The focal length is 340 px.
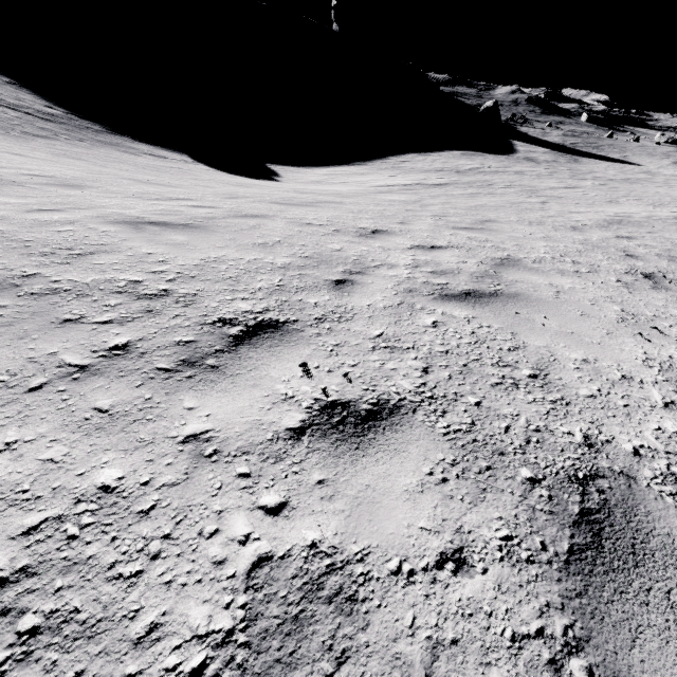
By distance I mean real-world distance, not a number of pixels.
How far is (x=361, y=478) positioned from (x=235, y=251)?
3252mm

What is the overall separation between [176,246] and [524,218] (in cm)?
926

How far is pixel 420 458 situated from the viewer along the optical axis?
163 cm

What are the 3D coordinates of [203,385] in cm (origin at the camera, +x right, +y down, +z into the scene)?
(-76, 26, 190)

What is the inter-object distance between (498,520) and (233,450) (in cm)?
118

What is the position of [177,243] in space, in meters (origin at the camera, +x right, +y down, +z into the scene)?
(-1.87, -1.10, 3.92)

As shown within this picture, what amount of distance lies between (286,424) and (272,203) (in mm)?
7216

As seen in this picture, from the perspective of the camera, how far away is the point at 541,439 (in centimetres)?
183

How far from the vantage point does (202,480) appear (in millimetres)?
1397

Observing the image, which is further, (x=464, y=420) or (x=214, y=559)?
(x=464, y=420)

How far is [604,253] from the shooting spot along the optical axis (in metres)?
6.08

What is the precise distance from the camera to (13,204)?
455 centimetres

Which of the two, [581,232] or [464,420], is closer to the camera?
[464,420]

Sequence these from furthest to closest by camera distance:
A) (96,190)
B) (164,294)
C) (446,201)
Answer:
(446,201) > (96,190) > (164,294)

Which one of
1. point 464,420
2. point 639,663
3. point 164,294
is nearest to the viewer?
point 639,663

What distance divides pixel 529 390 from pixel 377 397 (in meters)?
1.04

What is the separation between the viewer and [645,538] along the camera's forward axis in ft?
4.61

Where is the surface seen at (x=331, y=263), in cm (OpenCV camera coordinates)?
(-8, -89, 405)

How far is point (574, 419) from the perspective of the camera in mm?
2012

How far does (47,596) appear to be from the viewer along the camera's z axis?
40.0 inches

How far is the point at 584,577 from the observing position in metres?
1.25

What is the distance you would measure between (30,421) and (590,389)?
3199mm

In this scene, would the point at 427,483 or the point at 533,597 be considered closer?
the point at 533,597
